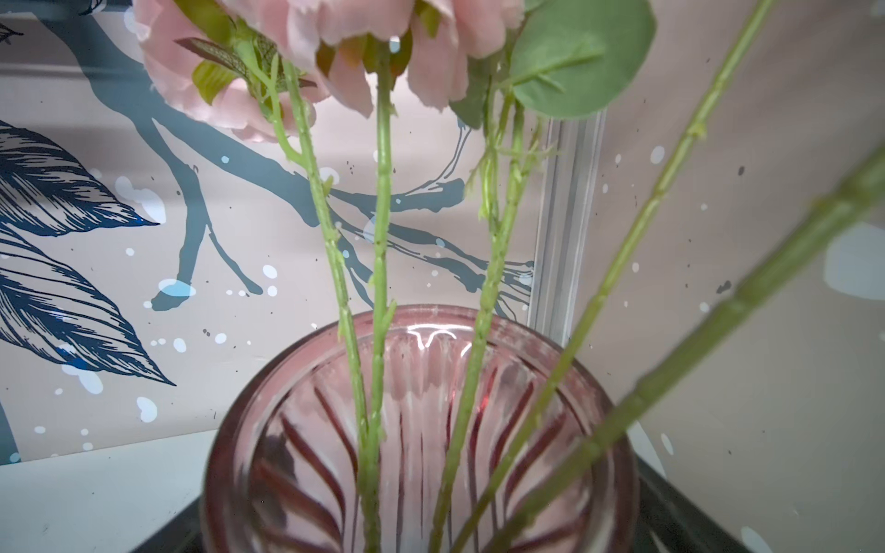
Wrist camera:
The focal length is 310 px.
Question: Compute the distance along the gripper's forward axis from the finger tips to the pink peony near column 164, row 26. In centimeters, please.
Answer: 7.4

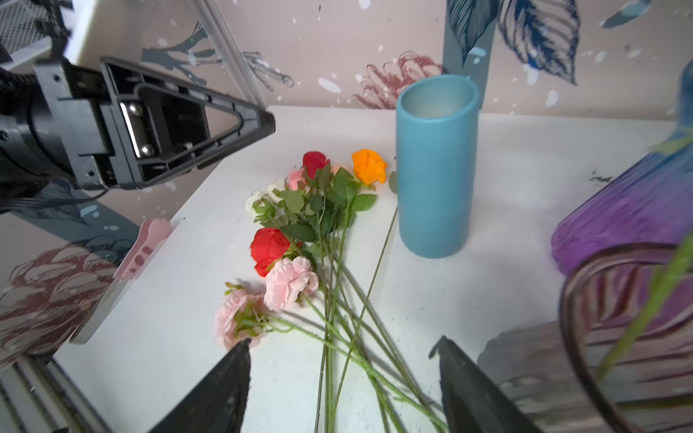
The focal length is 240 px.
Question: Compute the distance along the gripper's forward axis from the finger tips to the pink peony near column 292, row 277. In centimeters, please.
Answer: 20.8

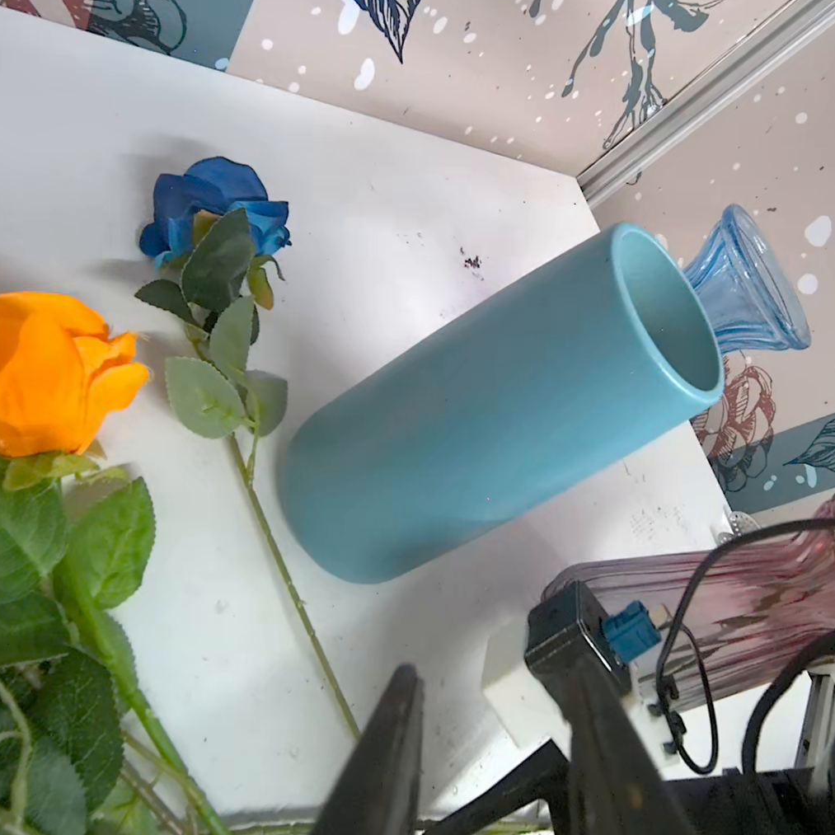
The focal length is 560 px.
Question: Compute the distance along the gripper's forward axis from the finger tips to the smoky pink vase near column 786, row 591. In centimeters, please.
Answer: 15.3

